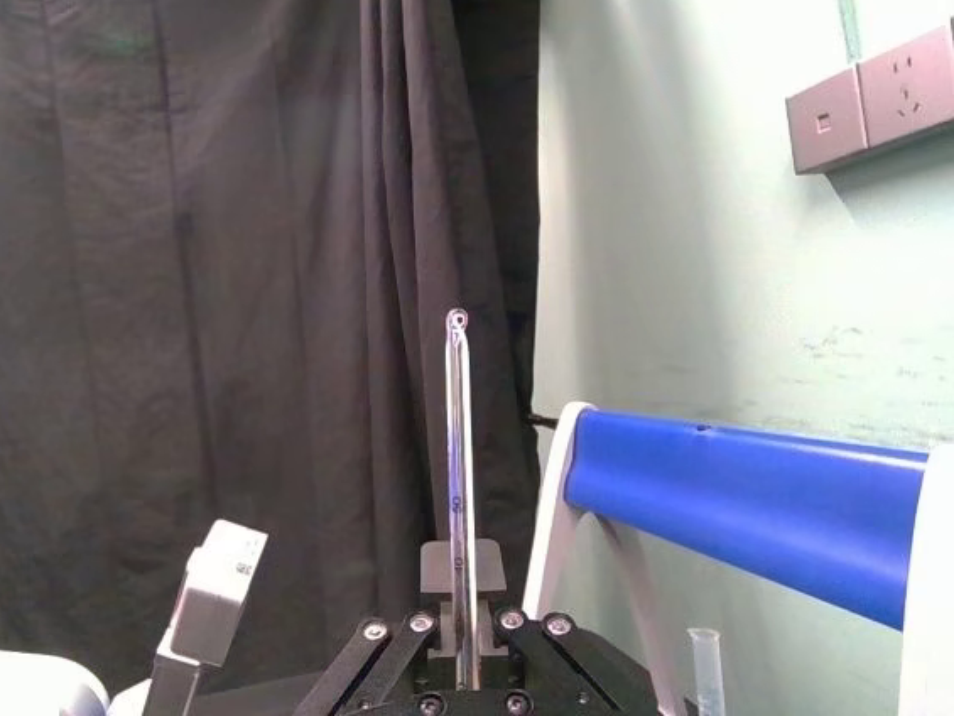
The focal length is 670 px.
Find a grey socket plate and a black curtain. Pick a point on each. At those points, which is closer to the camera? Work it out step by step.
Grey socket plate: at (873, 95), depth ≈ 62.2 cm
Black curtain: at (129, 330), depth ≈ 113.5 cm
Compare the depths: 62.2 < 113.5
Closer: grey socket plate
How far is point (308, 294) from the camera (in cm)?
116.1
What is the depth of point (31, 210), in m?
1.129
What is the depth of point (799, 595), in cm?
77.8
